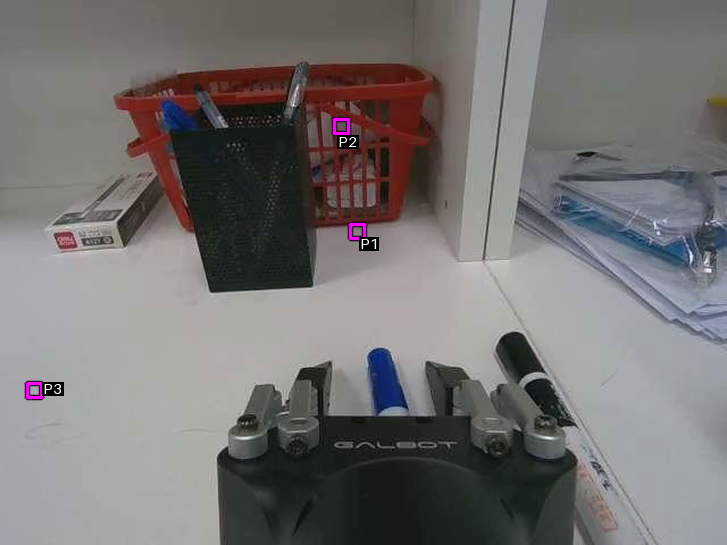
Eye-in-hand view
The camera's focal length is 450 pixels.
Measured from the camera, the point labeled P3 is 23.0 cm away.
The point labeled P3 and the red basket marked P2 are 25.3 cm apart.
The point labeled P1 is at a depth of 37.9 cm.
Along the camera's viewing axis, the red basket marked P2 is 33.2 cm out.
